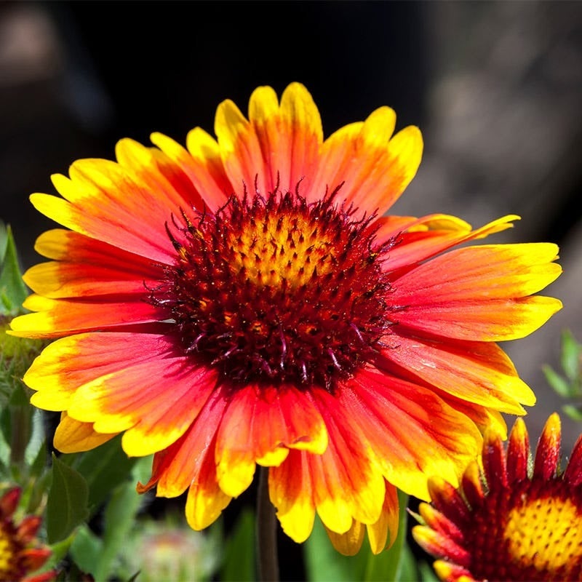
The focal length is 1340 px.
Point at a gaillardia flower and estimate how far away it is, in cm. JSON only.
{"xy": [278, 319], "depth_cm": 18.6}
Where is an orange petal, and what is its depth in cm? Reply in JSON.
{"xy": [479, 292], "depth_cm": 19.4}
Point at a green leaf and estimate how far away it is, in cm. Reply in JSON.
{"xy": [65, 501], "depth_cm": 18.0}
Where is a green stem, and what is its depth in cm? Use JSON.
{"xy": [19, 433], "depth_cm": 19.5}
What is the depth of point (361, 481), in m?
0.171
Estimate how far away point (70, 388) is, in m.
0.175
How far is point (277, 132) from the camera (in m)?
0.212
